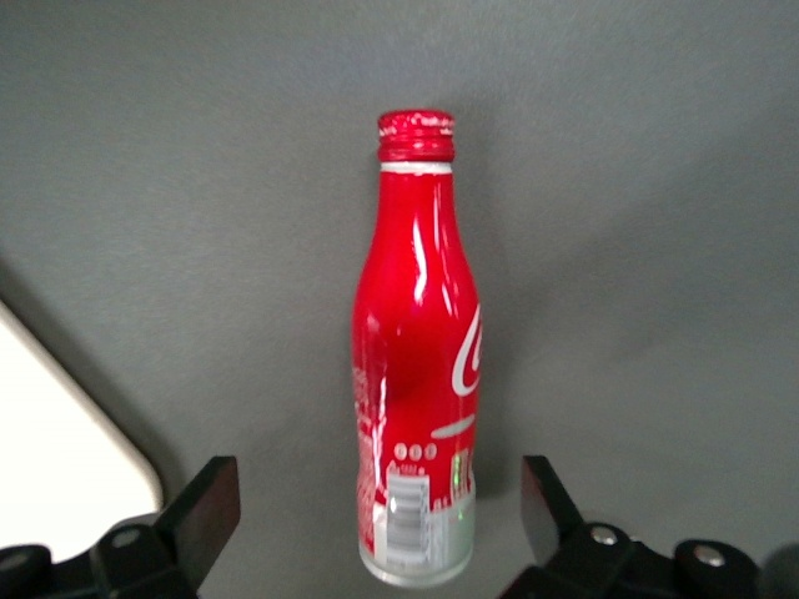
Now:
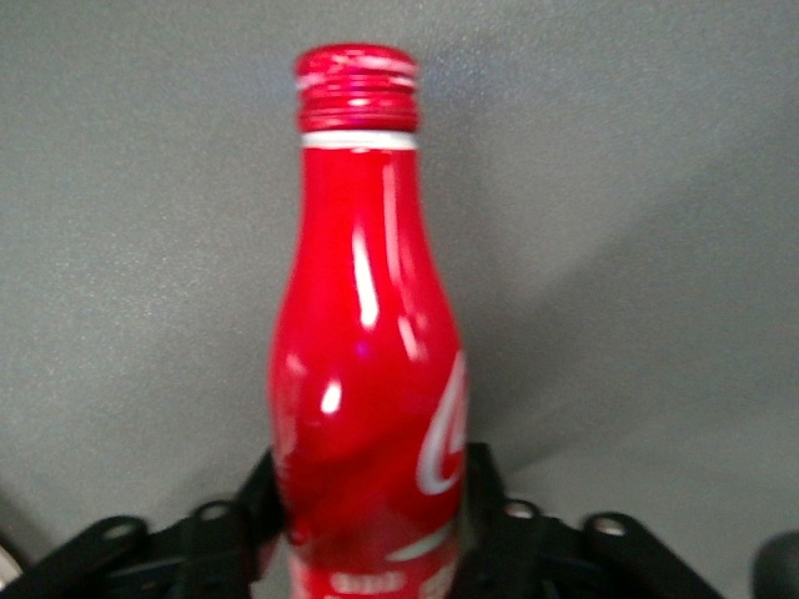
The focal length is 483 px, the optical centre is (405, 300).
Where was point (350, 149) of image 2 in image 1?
[412, 173]
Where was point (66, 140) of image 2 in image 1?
[209, 162]
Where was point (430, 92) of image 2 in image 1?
[460, 133]
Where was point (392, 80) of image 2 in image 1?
[440, 131]
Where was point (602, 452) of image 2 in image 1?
[578, 384]
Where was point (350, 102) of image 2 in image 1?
[413, 145]
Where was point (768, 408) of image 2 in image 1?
[695, 352]
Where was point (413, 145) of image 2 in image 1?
[451, 170]
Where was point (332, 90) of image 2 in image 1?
[403, 138]
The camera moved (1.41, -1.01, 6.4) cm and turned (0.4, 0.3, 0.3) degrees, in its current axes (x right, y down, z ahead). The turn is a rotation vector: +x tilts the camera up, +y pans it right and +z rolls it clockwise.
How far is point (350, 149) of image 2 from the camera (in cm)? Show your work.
Same point in image 1: (412, 173)
Lens distortion: small
Corrected for the turn = (412, 173) rotated by (-0.4, -0.3, -0.3) degrees = (409, 177)
Shift in x = 409 - 350 = 59 px
Pixels from centre = 409 - 405 = 4 px
Depth = (focal length · move right - pixels from centre · move ahead) / shift = (483 · 1.41 - 4 · 6.4) / 59 = (681.03 - 25.6) / 59 = 655.43 / 59 = 11.1 cm
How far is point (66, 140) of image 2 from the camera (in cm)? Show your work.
Same point in image 1: (209, 162)
Lens distortion: small
Corrected for the turn = (209, 162) rotated by (-0.4, -0.3, -0.3) degrees = (206, 166)
Shift in x = 206 - 66 = 140 px
Pixels from centre = 206 - 405 = -199 px
Depth = (focal length · move right - pixels from centre · move ahead) / shift = (483 · 1.41 - (-199) · 6.4) / 140 = (681.03 - (-1273.6)) / 140 = 1954.63 / 140 = 14.0 cm
